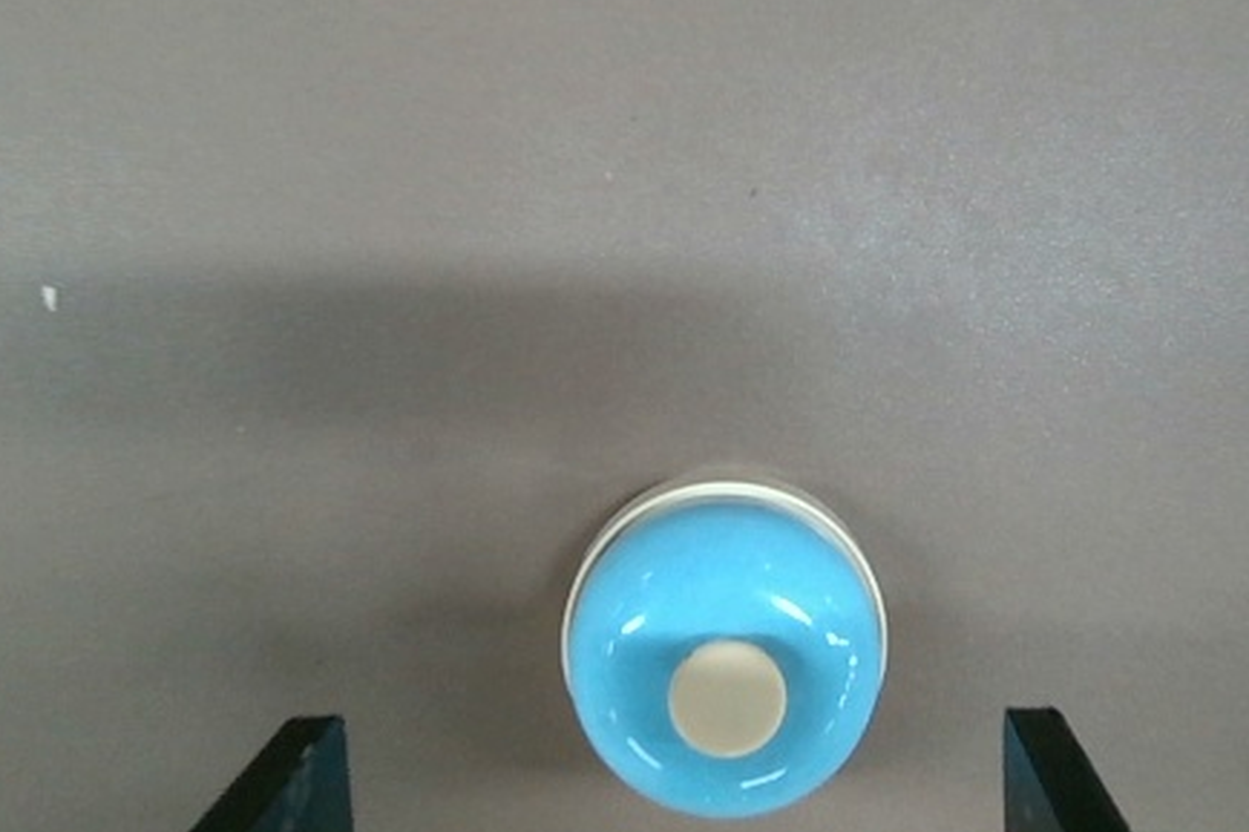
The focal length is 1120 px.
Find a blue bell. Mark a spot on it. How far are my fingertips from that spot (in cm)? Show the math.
Where the fingertips would meet: at (675, 732), depth ≈ 16.4 cm
Blue bell: at (726, 646), depth ≈ 18.7 cm
Forward = object depth - fingertip depth = 18.7 - 16.4 = 2.3 cm
Right of the fingertips ≈ 0.7 cm
Down from the fingertips ≈ -0.6 cm
Total distance = √(forward² + right² + down²) = √(2.3² + 0.7² + (-0.6)²) = 2.5 cm
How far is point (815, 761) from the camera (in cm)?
19.6
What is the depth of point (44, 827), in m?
0.22
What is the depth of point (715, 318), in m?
0.23
